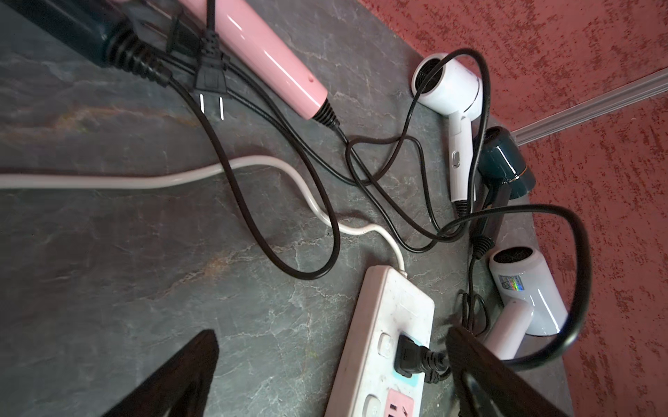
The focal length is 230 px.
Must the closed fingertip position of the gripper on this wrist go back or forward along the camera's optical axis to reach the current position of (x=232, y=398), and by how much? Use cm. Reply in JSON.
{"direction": "forward", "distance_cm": 5.6}

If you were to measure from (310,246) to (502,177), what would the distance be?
0.40 meters

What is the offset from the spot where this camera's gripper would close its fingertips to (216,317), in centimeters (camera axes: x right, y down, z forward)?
(-7.6, 1.8, 6.0)

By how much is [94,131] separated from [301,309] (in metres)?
0.17

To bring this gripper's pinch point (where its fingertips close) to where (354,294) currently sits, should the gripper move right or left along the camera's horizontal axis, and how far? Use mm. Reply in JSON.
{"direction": "right", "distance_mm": 22}

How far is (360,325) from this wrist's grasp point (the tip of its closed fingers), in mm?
116

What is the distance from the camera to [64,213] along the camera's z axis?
125mm

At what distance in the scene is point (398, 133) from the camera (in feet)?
1.06

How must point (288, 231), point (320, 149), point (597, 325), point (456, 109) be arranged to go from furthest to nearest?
point (597, 325) > point (456, 109) > point (320, 149) > point (288, 231)

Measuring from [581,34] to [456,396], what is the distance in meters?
0.58

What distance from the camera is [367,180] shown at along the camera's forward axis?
10.49 inches

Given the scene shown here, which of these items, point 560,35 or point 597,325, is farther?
point 597,325

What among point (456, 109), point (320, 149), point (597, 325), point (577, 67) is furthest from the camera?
point (597, 325)

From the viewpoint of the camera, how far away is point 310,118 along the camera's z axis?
0.22 meters

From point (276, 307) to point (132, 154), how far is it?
13.6cm

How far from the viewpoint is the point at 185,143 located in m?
0.17

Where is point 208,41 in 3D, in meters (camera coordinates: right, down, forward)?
(-0.084, -0.106, 0.160)

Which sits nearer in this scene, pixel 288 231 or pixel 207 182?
pixel 207 182

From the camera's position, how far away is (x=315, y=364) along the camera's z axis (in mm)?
187

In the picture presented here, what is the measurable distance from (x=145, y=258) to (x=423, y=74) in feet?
1.28

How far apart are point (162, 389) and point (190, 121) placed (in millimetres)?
159

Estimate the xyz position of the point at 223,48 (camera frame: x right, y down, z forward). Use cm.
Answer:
(-9.0, -12.3, 19.5)

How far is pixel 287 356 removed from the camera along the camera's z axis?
6.93 inches

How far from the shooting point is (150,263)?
0.463 feet

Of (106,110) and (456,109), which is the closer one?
(106,110)

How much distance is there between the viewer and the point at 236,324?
0.16 meters

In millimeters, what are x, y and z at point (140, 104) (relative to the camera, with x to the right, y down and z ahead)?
(-127, -64, 155)
